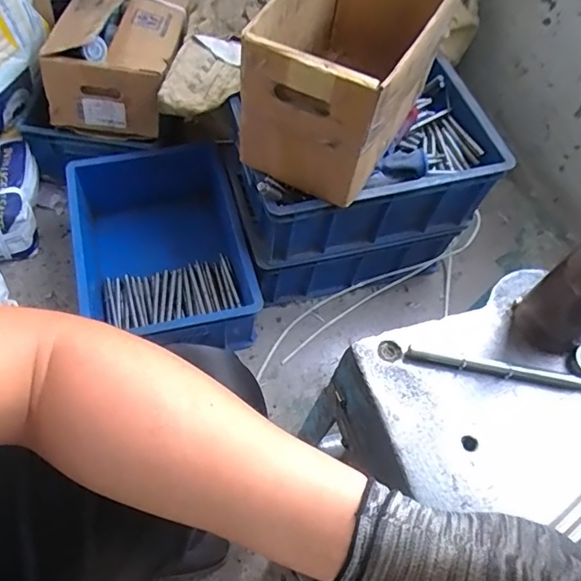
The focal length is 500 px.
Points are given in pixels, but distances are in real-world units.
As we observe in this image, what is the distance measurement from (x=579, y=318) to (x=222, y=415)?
0.319 m

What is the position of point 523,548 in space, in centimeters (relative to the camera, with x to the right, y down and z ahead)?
(11.2, 12.7, 24.7)

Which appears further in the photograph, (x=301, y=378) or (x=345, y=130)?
(x=301, y=378)

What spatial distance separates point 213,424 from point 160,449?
3.5cm

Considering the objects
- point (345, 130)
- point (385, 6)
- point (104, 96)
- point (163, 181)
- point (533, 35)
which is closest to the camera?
point (345, 130)

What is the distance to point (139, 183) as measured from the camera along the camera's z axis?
1.021 m

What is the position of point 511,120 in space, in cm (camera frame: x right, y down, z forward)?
(51.0, -39.2, 128.6)

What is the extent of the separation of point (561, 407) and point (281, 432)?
28.5cm

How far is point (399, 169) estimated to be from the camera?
0.817 meters

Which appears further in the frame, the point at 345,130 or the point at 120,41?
the point at 120,41

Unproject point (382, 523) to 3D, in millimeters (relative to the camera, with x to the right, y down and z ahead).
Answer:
(49, 127, 267)

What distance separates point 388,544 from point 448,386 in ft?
0.715

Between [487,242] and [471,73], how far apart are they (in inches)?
20.23

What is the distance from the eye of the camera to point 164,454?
0.936ft

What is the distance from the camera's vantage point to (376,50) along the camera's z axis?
88.3 centimetres

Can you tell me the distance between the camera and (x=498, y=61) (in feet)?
4.242

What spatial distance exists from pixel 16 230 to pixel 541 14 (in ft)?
3.811

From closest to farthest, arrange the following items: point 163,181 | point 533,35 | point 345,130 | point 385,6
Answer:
point 345,130 < point 385,6 < point 163,181 < point 533,35

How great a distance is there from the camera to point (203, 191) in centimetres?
103.0

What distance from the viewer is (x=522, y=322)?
495 millimetres

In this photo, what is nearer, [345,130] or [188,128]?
[345,130]

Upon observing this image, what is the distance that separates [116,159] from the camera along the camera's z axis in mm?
973

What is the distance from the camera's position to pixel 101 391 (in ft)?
0.953
